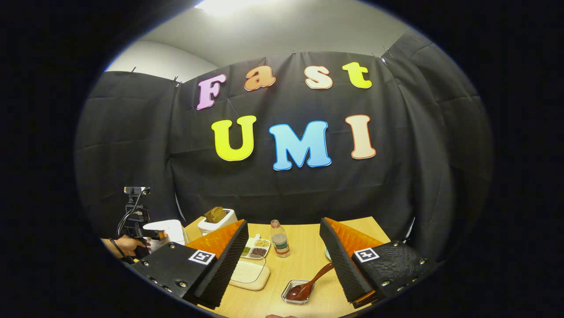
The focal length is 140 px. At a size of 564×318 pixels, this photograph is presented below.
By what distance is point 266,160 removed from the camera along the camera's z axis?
33.38 inches

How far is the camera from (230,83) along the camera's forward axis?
0.871m

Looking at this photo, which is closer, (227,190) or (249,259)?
(249,259)

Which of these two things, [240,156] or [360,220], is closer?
[360,220]

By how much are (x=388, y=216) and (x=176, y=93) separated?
1911 mm

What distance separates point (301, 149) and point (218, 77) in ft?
3.073

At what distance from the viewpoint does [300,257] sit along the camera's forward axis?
45.8cm

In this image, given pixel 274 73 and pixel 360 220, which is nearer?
pixel 360 220

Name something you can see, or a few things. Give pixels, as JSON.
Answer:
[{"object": "pale flat tray", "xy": [251, 274]}, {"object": "small clear holder", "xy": [287, 288]}]

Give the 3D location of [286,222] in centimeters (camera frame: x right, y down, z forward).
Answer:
(2.5, 44.7, 84.4)

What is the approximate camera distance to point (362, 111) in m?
0.747

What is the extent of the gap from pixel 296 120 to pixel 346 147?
1.153 ft

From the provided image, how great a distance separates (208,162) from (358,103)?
3.608 ft

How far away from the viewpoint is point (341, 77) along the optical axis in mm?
768

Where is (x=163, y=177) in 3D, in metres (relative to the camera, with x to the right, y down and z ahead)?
(-0.896, 0.135, 0.778)

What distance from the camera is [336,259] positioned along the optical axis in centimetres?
8.0

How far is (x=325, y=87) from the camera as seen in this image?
790 mm

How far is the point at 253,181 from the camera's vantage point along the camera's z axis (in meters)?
0.862
